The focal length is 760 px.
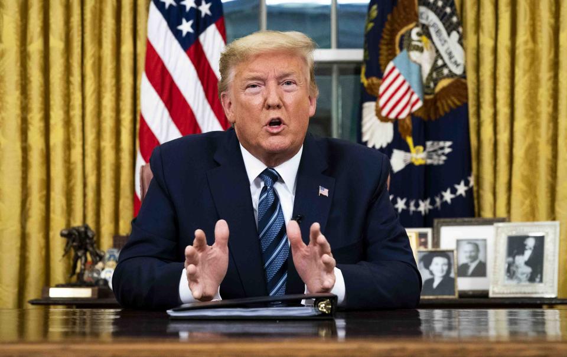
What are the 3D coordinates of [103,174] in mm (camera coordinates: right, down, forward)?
(-963, -19, 4078)

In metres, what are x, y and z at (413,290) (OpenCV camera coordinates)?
(0.34, 0.29, 1.97)

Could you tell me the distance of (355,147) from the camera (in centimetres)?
232

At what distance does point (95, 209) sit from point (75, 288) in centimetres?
69

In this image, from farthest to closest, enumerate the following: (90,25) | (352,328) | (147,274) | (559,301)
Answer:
(90,25) > (559,301) > (147,274) > (352,328)

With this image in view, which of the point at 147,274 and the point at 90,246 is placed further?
the point at 90,246

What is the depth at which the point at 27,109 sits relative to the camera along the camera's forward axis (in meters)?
4.08

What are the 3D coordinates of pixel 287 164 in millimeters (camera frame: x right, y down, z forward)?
(11, -40, 2217)

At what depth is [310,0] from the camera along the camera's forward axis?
14.7ft

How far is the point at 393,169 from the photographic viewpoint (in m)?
3.92

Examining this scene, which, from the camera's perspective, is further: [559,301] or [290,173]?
[559,301]

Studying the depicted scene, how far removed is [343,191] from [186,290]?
0.58 metres

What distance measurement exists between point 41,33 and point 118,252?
1279 mm

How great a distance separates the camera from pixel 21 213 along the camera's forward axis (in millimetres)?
4055

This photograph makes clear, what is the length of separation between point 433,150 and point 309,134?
1707 millimetres

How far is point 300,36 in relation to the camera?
2.24 m

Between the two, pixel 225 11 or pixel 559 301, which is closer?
pixel 559 301

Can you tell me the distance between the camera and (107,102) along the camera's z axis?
4.07m

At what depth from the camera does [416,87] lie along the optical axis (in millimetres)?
3904

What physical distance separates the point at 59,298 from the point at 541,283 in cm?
221

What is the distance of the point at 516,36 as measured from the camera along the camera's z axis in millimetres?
3967

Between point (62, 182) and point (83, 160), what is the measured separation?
16cm

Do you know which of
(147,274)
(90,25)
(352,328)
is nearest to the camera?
(352,328)
